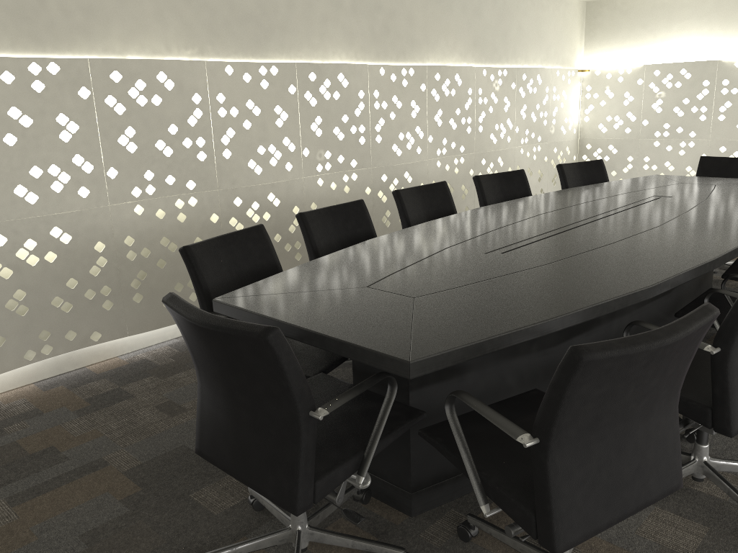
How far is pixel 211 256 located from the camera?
214 centimetres

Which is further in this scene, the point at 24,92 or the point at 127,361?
the point at 127,361

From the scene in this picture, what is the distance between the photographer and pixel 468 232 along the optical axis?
257 cm

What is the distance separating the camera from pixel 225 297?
1.83 m

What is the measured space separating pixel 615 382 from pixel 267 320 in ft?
2.82

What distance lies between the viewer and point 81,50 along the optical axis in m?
2.84

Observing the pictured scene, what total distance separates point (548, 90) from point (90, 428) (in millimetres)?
4773

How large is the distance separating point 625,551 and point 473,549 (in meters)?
0.40

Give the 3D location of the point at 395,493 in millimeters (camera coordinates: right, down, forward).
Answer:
(78, 646, 1900)

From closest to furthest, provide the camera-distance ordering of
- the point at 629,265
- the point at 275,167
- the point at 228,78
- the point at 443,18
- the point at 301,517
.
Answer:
the point at 301,517 → the point at 629,265 → the point at 228,78 → the point at 275,167 → the point at 443,18

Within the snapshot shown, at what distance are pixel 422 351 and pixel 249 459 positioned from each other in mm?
485

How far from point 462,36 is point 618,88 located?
6.47 feet

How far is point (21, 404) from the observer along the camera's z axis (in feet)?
8.88

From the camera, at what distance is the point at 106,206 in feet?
9.74

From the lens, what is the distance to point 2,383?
2.82 meters

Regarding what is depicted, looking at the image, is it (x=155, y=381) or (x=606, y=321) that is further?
(x=155, y=381)

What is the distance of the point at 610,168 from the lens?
6.13 m

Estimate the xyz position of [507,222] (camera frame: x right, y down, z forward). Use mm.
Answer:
(600, -235, 2764)

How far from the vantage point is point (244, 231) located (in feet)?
7.58

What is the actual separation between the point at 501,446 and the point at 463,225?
138 centimetres

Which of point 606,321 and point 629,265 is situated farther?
point 606,321

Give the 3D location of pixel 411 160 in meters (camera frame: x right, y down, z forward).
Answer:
(0.29, -0.81, 4.47)

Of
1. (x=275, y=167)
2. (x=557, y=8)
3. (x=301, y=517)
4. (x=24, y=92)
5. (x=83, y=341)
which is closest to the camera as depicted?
(x=301, y=517)
